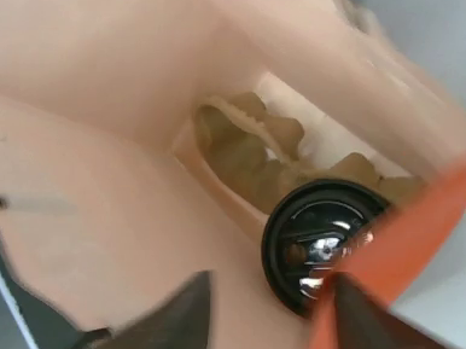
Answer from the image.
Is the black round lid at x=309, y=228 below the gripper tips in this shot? no
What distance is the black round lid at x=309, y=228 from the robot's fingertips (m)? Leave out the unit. 0.154
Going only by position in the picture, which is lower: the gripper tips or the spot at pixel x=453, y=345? the spot at pixel x=453, y=345
